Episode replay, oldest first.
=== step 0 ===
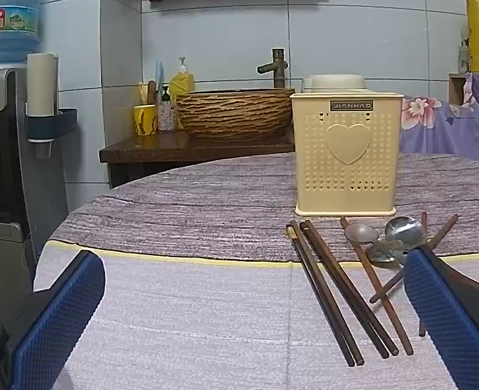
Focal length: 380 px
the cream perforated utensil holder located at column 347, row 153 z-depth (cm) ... 44.5
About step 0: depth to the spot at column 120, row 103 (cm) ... 119.9
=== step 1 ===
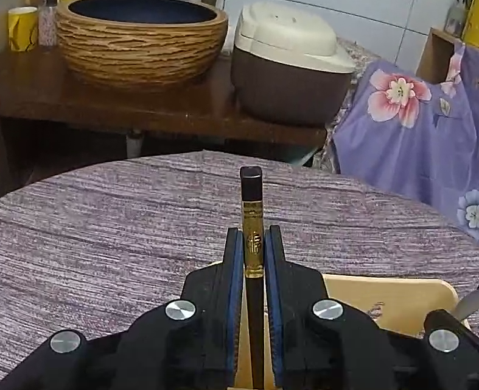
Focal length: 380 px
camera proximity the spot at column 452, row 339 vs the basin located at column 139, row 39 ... spot at column 452, row 339
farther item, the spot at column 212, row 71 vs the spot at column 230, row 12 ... spot at column 230, row 12
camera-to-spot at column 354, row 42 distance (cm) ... 105.7
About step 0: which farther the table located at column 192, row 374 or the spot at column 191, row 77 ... spot at column 191, row 77
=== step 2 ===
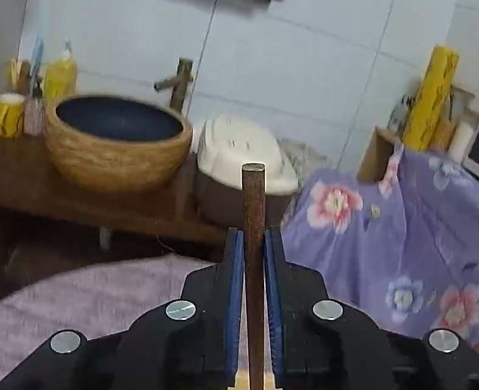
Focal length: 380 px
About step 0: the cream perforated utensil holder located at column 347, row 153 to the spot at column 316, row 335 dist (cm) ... 25.6
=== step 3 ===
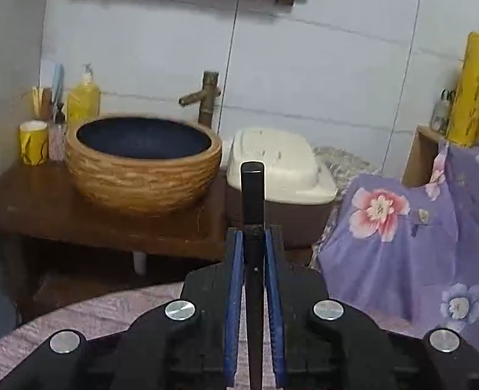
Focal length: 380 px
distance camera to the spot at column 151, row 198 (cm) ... 75.9
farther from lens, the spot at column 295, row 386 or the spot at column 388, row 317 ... spot at column 388, row 317
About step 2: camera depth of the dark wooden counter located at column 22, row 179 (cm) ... 77.3
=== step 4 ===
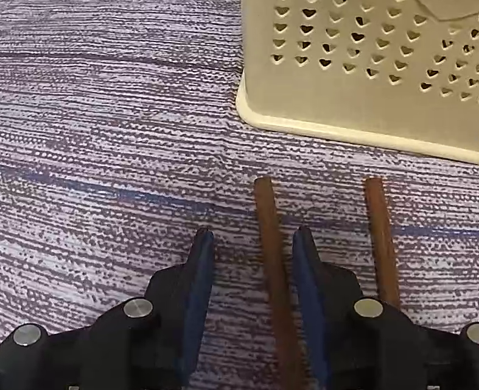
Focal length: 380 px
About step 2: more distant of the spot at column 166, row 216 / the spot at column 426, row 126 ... spot at column 426, row 126
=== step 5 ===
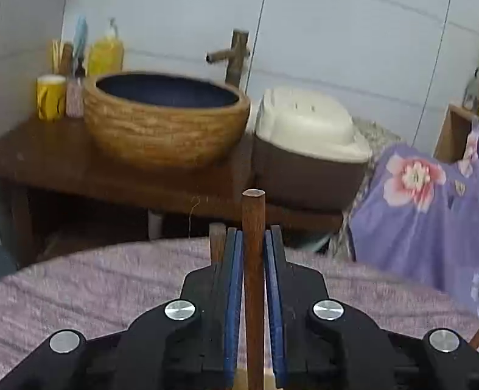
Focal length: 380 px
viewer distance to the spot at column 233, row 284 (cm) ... 9.1
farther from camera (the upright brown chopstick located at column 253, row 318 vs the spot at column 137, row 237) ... spot at column 137, row 237
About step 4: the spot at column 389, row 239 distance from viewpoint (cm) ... 13.0
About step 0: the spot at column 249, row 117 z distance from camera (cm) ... 103.2
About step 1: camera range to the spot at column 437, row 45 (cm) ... 103.1
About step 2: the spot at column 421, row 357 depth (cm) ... 6.6
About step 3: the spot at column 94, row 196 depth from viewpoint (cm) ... 76.9
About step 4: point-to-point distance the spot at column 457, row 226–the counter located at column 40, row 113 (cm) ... 19.7
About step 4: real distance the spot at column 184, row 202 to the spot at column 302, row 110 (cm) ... 6.1
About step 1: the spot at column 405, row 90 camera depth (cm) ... 68.2
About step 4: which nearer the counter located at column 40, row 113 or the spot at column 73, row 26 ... counter located at column 40, row 113
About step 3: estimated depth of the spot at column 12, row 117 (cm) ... 87.7
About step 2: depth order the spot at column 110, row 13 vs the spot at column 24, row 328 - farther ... spot at column 110, row 13
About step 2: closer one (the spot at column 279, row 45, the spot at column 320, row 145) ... spot at column 279, row 45
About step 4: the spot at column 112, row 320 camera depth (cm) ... 7.4
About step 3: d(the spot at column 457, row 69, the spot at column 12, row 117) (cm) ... 145.5
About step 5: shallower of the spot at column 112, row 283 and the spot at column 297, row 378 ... spot at column 297, row 378
